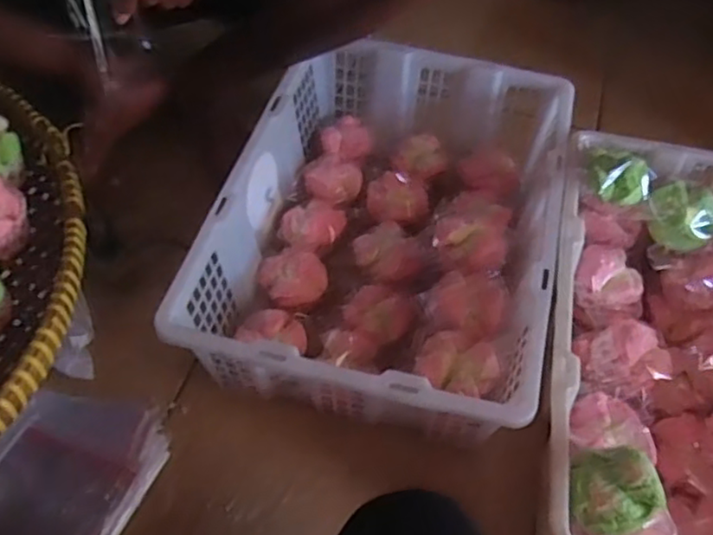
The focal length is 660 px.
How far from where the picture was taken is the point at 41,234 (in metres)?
0.66

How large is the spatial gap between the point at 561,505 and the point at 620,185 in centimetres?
35.8

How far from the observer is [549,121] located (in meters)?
0.81

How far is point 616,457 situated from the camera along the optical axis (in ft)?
1.71

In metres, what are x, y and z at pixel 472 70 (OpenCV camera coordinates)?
(0.149, -0.251, 0.831)

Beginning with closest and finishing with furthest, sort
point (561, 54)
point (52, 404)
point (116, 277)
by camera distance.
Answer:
point (52, 404), point (116, 277), point (561, 54)

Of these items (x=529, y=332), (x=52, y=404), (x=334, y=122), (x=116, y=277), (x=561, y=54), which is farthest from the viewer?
(x=561, y=54)

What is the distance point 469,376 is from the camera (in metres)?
0.62

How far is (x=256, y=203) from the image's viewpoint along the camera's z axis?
76.0 centimetres

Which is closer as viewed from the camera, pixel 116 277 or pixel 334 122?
pixel 116 277

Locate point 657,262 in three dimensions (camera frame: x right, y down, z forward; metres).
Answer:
(0.329, -0.005, 0.702)

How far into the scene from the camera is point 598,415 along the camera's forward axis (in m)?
0.60

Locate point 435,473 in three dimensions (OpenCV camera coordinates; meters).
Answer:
(0.081, 0.211, 0.667)

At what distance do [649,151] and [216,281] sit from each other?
508 mm

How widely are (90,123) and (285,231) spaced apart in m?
0.30

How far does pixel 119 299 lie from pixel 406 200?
1.211 feet

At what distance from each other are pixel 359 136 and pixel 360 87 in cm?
6.5

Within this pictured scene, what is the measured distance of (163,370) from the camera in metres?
0.83

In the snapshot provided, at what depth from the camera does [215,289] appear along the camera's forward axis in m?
0.69

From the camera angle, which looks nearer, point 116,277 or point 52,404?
point 52,404

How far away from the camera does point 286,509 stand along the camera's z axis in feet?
2.18

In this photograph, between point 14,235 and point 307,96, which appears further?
point 307,96

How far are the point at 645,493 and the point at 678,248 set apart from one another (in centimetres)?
30.4
